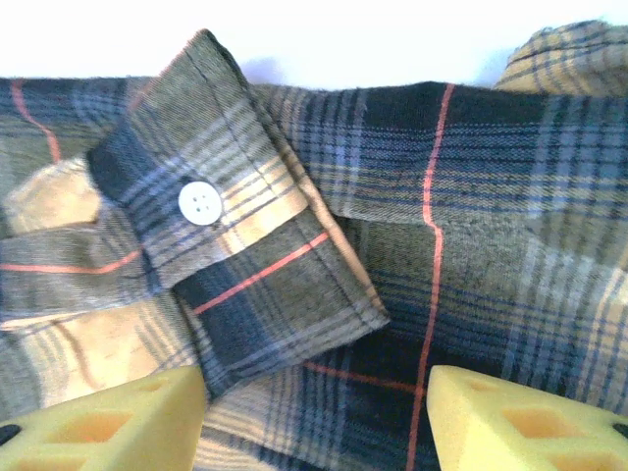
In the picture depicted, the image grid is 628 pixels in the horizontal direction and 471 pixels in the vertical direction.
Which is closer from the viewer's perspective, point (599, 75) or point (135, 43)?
point (599, 75)

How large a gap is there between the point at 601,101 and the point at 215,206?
0.09 meters

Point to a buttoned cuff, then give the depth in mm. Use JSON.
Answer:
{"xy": [231, 255], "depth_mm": 111}

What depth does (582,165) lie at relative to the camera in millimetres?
71

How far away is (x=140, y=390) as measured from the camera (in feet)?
0.25

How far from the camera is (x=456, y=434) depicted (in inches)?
3.08

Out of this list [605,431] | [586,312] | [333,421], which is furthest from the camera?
[333,421]

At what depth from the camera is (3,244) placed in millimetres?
134

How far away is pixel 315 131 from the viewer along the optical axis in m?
0.10

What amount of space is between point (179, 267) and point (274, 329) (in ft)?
0.11

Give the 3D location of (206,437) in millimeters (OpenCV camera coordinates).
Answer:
(-38, 69, 134)

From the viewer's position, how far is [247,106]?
98 millimetres

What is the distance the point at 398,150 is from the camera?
9.1cm

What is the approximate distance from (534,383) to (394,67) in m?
0.09

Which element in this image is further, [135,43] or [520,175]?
[135,43]

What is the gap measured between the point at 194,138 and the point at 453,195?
6.8 cm

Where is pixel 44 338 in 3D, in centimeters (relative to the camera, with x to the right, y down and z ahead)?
(-9.5, 3.5, 13.5)

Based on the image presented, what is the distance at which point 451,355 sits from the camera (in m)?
0.11
